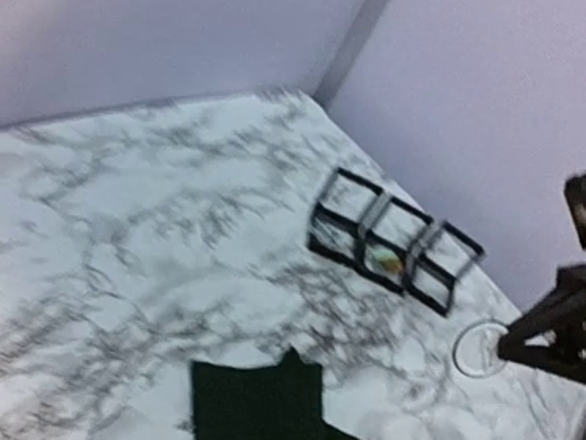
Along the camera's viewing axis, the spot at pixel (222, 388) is 0.44 meters out.
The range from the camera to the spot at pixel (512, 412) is 0.59 meters.
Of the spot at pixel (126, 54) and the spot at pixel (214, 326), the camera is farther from the spot at pixel (126, 54).
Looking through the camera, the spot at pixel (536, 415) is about 0.61 meters away.
